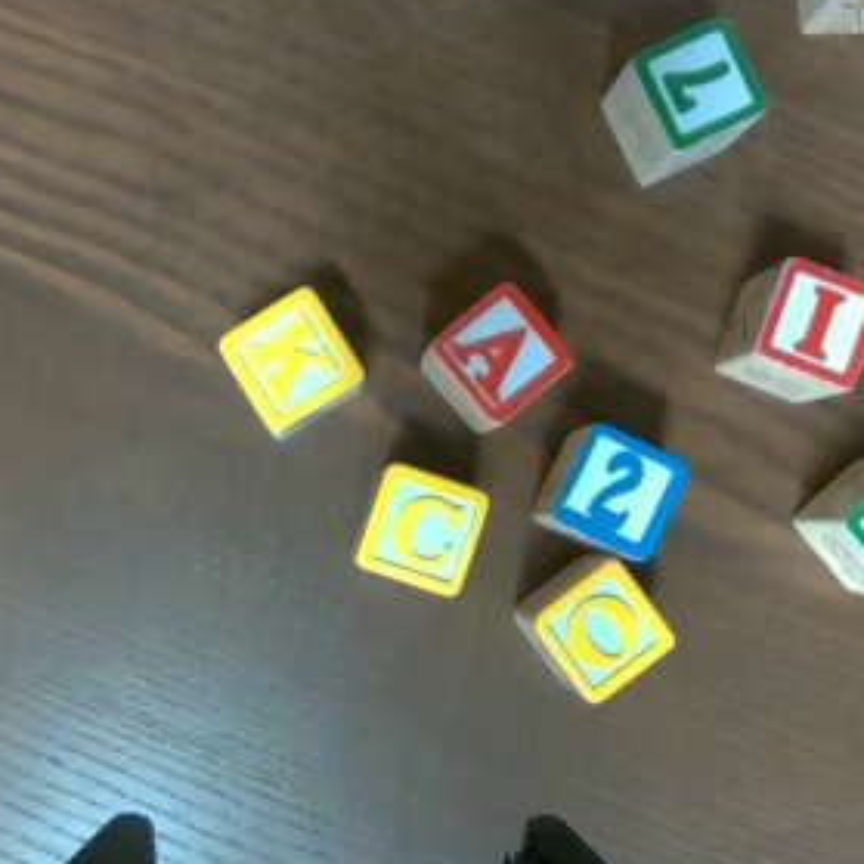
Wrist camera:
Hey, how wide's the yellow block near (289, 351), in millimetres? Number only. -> 29
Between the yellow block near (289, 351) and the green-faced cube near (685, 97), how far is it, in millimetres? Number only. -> 130
